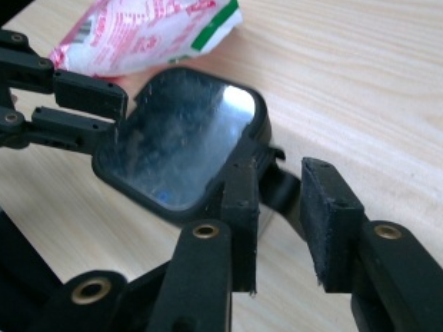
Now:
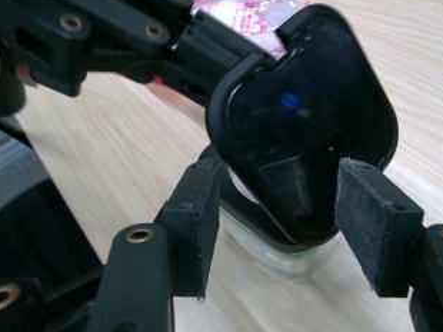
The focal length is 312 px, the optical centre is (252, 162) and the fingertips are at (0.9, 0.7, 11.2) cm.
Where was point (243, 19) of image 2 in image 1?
[155, 3]
